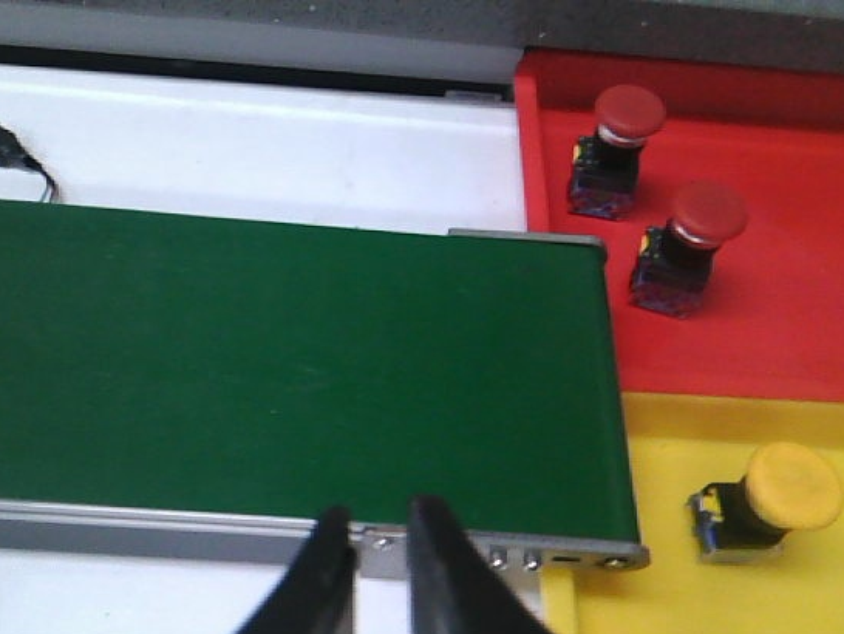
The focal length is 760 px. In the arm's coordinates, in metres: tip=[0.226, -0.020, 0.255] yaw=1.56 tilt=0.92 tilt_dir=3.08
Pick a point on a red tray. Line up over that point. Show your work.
Red tray: pixel (786, 323)
Spot straight below the gripper: (396, 562)
Error right in the image ≈ 0.243 m
Error up in the image ≈ 0.209 m
Image right, in the arm's axes = (cos(yaw), sin(yaw)) = (cos(1.56), sin(1.56)) = (0.011, 1.000)
Image up, in the arm's axes = (-sin(yaw), cos(yaw)) = (-1.000, 0.011)
Move = error right · image right + error up · image up = 0.243 · (0.011, 1.000) + 0.209 · (-1.000, 0.011) = (-0.206, 0.245) m
Goal = tip + move = (0.226, -0.020) + (-0.206, 0.245) = (0.020, 0.225) m
Distance to move = √((-0.206)² + 0.245²) = 0.320 m
Already lined up (within 0.02 m)? 0.320 ≥ 0.02, so no
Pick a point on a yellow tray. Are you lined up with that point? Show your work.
Yellow tray: pixel (668, 619)
Spot straight below the gripper: (396, 562)
Error right in the image ≈ 0.141 m
Error up in the image ≈ 0.047 m (as if seen from straight overhead; perspective puts the point's pixel below the landing spot)
Image right, in the arm's axes = (cos(yaw), sin(yaw)) = (cos(1.56), sin(1.56)) = (0.011, 1.000)
Image up, in the arm's axes = (-sin(yaw), cos(yaw)) = (-1.000, 0.011)
Move = error right · image right + error up · image up = 0.141 · (0.011, 1.000) + 0.047 · (-1.000, 0.011) = (-0.045, 0.142) m
Goal = tip + move = (0.226, -0.020) + (-0.045, 0.142) = (0.181, 0.122) m
Distance to move = √((-0.045)² + 0.142²) = 0.149 m
Lined up (within 0.02 m)? 0.149 ≥ 0.02, so no
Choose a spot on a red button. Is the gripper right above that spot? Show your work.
Red button: pixel (631, 112)
Spot straight below the gripper: (396, 562)
Error right in the image ≈ 0.143 m
Error up in the image ≈ 0.290 m
Image right, in the arm's axes = (cos(yaw), sin(yaw)) = (cos(1.56), sin(1.56)) = (0.011, 1.000)
Image up, in the arm's axes = (-sin(yaw), cos(yaw)) = (-1.000, 0.011)
Move = error right · image right + error up · image up = 0.143 · (0.011, 1.000) + 0.290 · (-1.000, 0.011) = (-0.288, 0.146) m
Goal = tip + move = (0.226, -0.020) + (-0.288, 0.146) = (-0.062, 0.126) m
Distance to move = √((-0.288)² + 0.146²) = 0.323 m
Lined up (within 0.02 m)? 0.323 ≥ 0.02, so no
